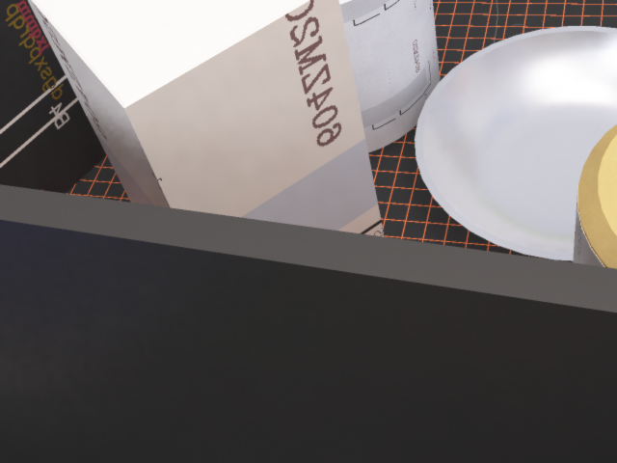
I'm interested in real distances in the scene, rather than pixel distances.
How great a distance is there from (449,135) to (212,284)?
0.227 metres

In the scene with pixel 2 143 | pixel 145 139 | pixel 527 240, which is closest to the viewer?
pixel 145 139

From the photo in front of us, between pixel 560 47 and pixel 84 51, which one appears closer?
pixel 84 51

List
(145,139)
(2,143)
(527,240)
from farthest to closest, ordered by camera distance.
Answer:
(2,143), (527,240), (145,139)

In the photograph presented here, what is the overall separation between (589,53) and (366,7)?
4.14 inches

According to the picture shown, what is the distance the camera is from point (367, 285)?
0.140 m

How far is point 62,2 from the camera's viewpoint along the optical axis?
0.867ft

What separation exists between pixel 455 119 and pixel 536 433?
223 mm

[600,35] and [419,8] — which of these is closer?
[419,8]

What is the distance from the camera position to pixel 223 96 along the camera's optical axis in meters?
0.249

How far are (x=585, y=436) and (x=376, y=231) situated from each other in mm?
175

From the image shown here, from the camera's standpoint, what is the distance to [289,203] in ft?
0.955

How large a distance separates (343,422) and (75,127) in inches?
9.77

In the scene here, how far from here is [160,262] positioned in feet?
0.506

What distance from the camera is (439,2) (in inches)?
17.27

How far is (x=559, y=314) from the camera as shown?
0.131m

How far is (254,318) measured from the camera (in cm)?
16.0

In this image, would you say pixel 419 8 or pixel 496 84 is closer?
pixel 419 8

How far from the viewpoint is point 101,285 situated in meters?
0.167

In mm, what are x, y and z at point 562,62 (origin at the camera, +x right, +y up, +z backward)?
(103, 69, -378)

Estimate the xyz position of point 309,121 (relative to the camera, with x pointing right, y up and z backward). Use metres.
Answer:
(0.000, 0.033, -0.274)

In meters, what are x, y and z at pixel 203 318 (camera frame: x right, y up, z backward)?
(-0.019, -0.016, -0.166)

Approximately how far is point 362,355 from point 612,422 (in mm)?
42
